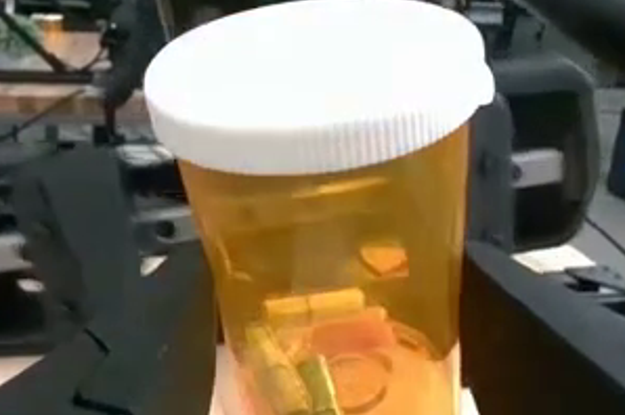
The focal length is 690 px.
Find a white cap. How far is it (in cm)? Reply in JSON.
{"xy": [321, 84], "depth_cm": 7.7}
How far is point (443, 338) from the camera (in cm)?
9.4
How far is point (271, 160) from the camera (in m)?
0.073
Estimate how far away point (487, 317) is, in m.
0.095
